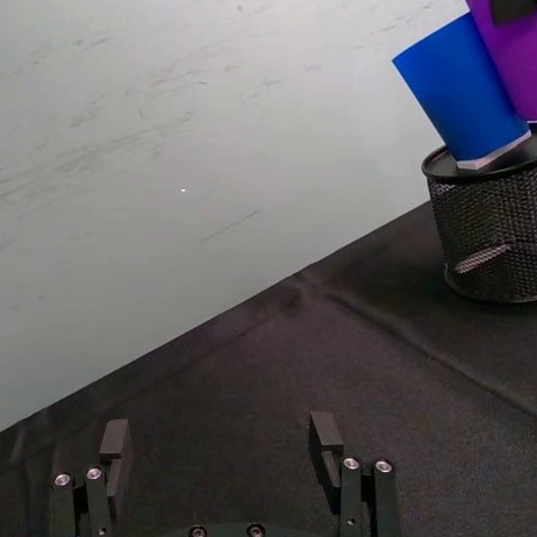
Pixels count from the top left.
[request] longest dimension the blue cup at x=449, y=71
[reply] 8.1 cm
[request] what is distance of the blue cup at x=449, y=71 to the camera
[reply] 26.6 cm
